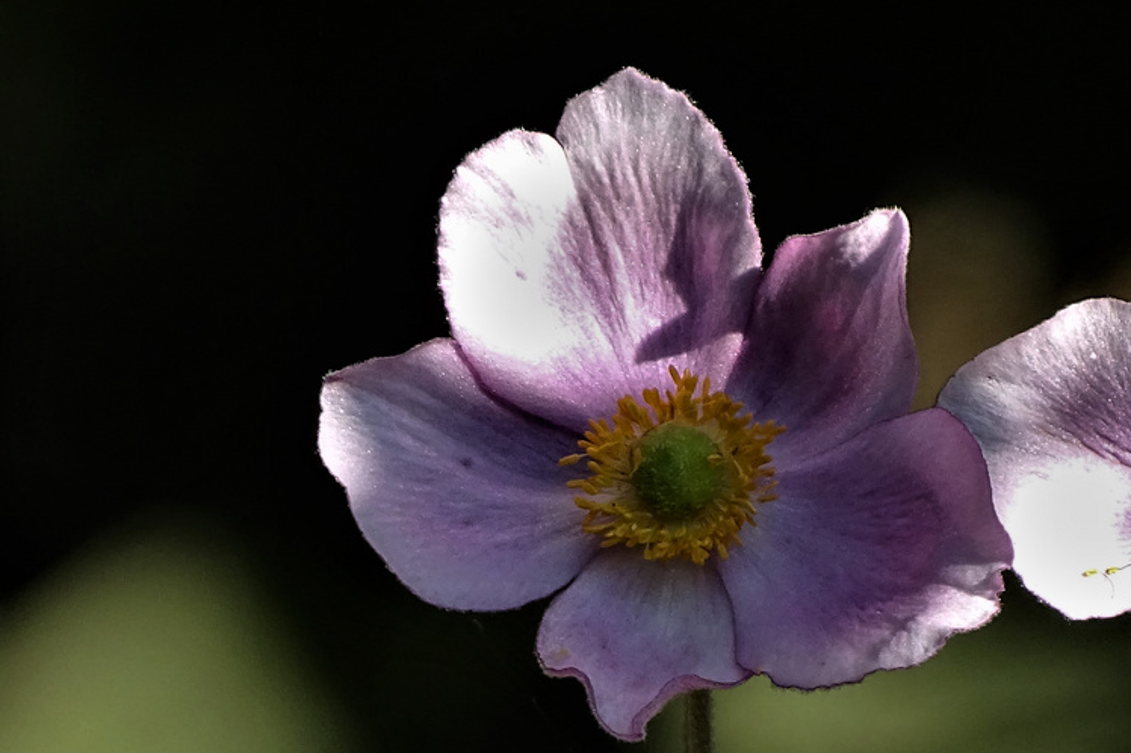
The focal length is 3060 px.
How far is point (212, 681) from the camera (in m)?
0.30
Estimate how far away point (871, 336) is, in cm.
21.9
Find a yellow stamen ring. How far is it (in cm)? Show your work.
Position in the image: (673, 471)
Opposite edges: (578, 495), (780, 434)
Size in the image = √((780 - 578)² + (495 - 434)²) = 211 px
True size ≈ 1.5 cm
Depth = focal length × true size / size in the image = 3060 × 1.5 / 211 = 21.8 cm
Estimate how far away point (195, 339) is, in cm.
29.8
